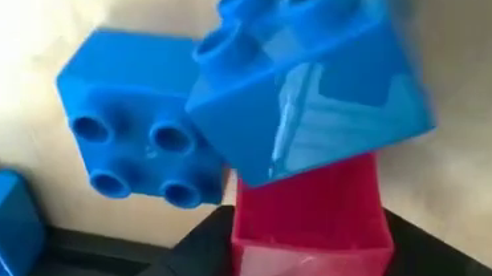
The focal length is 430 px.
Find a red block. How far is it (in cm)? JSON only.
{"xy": [304, 248], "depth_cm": 8.4}
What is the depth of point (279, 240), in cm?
8.5
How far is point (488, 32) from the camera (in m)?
0.08
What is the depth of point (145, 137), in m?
0.09
